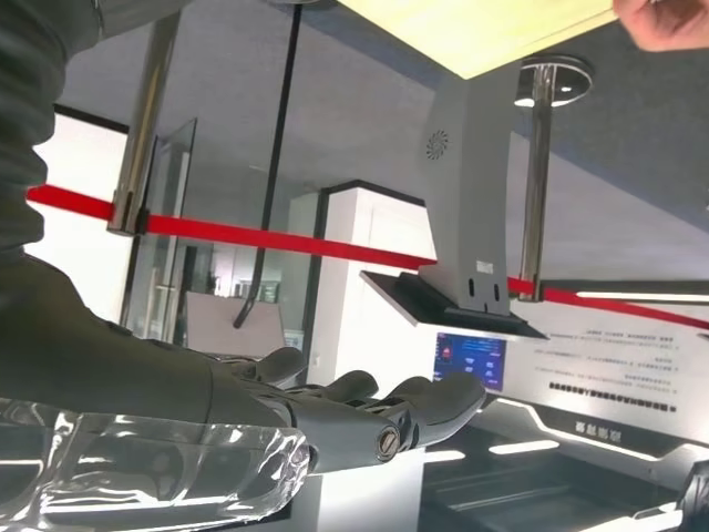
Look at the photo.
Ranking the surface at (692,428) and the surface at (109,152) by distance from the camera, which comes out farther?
surface at (692,428)

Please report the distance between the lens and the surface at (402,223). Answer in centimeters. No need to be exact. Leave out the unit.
381

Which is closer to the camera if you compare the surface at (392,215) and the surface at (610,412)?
surface at (392,215)

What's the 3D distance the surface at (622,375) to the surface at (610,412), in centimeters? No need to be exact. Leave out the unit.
60

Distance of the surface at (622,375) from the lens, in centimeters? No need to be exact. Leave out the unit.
710

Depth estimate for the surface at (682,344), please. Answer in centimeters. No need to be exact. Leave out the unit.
679

